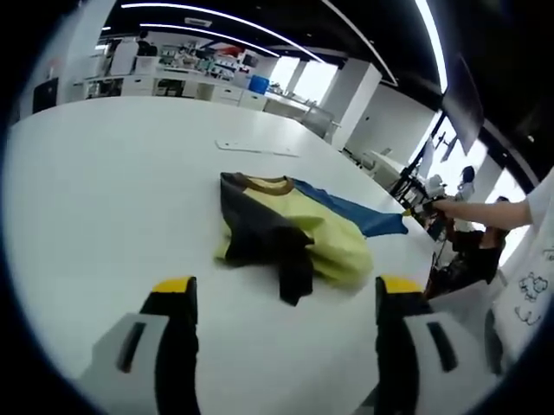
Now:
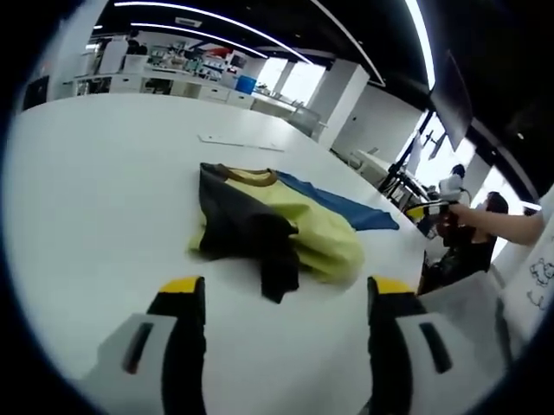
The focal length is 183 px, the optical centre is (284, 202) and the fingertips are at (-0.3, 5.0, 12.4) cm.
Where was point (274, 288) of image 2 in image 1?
[291, 292]
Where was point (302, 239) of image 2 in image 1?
[317, 250]
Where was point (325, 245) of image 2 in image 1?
[338, 255]
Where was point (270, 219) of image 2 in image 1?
[288, 231]
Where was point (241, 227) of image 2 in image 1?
[262, 239]
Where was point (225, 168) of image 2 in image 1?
[244, 177]
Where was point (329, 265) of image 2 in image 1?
[340, 272]
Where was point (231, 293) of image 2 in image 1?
[252, 298]
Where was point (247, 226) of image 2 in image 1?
[267, 238]
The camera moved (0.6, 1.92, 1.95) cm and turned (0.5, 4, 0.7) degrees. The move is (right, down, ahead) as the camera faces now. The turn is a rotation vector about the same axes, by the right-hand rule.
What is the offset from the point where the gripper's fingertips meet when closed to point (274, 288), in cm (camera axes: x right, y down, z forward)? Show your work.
In image 1: (291, 292)
Lens distortion: small
Without the rotation = (291, 292) rotated by (-0.5, -4, -0.7) degrees = (279, 294)
Parallax in y = 294 - 288 = 6 px, too small to triangulate
Depth by eye ≈ 18.9 cm
Right of the camera ≈ -1.1 cm
Down from the camera ≈ 9.6 cm
Offset = (right, down, depth) - fingertips = (-1.1, 9.6, 18.9) - (-0.3, 5.0, 12.4) = (-0.8, 4.6, 6.5) cm
Between the fingers? no
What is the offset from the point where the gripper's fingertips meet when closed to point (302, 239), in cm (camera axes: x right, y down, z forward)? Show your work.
In image 1: (317, 250)
Lens distortion: small
Without the rotation = (317, 250) rotated by (-0.5, -4, -0.7) degrees = (305, 251)
Parallax in y = 251 - 239 = 12 px
Pixels from centre = 251 - 202 = 49 px
Depth = (focal length · move down - pixels from centre · move ahead) / parallax = (183 · 1.92 - 49 · 1.95) / 12 = (351.36 - 95.55) / 12 = 255.81 / 12 = 21.3 cm
Right of the camera = (x - centre x) · depth / focal length = (302 - 284) · 21.3 / 183 = 2.1 cm
Down from the camera = (y - centre y) · depth / focal length = (239 - 202) · 21.3 / 183 = 4.3 cm
Offset = (right, down, depth) - fingertips = (2.1, 4.3, 21.3) - (-0.3, 5.0, 12.4) = (2.4, -0.7, 8.9) cm
Between the fingers? no
